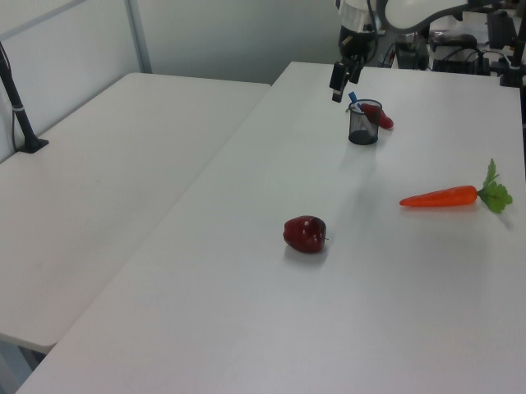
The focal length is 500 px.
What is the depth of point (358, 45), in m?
1.036
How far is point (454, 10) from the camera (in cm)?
84.7
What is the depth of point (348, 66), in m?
1.072
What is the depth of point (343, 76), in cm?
105.8
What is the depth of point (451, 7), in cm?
84.5
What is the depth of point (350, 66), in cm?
107.7
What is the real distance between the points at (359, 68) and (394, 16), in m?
0.290
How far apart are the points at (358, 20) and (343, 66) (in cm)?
9.5
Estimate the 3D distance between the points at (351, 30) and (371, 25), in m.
0.055
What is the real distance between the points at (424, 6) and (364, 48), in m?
0.204
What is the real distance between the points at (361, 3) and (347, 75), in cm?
16.3
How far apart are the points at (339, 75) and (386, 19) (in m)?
0.192
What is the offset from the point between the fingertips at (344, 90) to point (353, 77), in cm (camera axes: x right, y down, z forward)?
2.4, -3.5, 1.7
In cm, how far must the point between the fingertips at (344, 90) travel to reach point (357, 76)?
4.8
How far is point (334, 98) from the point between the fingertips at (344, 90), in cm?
5.7
